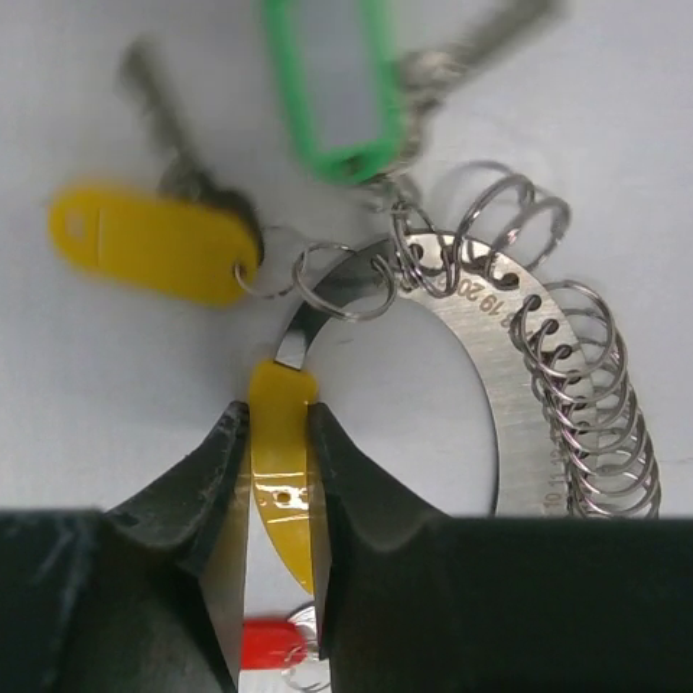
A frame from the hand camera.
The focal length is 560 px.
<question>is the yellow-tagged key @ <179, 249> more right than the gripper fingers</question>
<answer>Nope</answer>
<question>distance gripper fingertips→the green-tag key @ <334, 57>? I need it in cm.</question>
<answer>Roughly 8.6 centimeters</answer>
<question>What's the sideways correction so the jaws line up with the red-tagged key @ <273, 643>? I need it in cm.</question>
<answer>Left 0.3 centimeters</answer>
